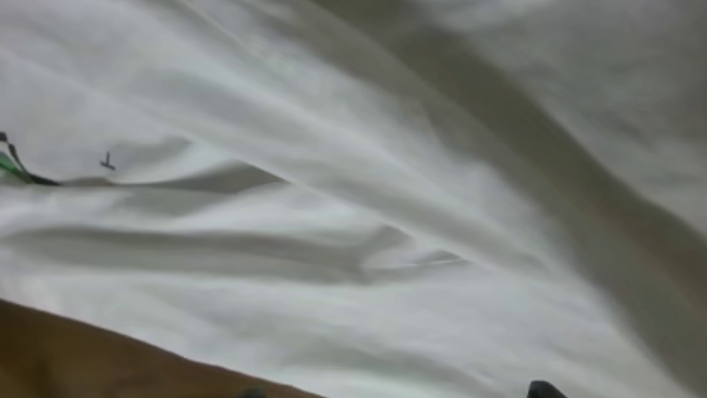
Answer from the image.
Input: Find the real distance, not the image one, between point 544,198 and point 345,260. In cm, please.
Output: 8.9 cm
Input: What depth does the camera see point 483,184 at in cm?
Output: 16.7 cm
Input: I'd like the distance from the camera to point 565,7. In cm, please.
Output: 13.2 cm
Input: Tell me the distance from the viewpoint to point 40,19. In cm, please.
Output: 24.9 cm
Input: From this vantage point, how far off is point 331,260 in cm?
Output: 22.3 cm
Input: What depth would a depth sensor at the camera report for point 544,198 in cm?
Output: 15.9 cm
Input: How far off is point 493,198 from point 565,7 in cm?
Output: 5.9 cm
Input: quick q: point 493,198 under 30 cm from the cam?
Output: Yes
